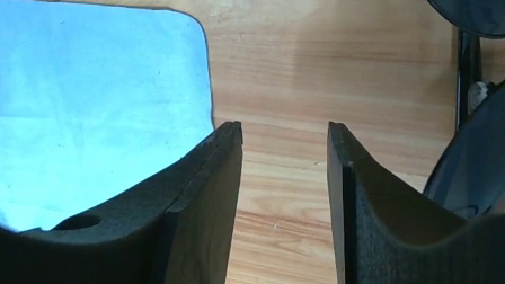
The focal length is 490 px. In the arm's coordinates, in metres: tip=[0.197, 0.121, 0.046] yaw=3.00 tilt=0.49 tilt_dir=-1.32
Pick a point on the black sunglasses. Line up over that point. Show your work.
Black sunglasses: at (495, 8)
Where the gripper would land: (304, 88)
Gap right in the picture ≈ 0.058 m
Gap up in the picture ≈ 0.041 m
Picture right, in the arm's axes = (cos(yaw), sin(yaw)) = (cos(3.00), sin(3.00)) = (-0.990, 0.141)
Picture up, in the arm's axes = (-sin(yaw), cos(yaw)) = (-0.141, -0.990)
Move = gap right × picture right + gap up × picture up = 0.058 × (-0.990, 0.141) + 0.041 × (-0.141, -0.990) = (-0.063, -0.032) m
Goal = tip + move = (0.197, 0.121) + (-0.063, -0.032) = (0.134, 0.089) m
Length of the move = √((-0.063)² + (-0.032)²) = 0.071 m
Lined up to begin with (within 0.02 m)? 0.071 ≥ 0.02, so no
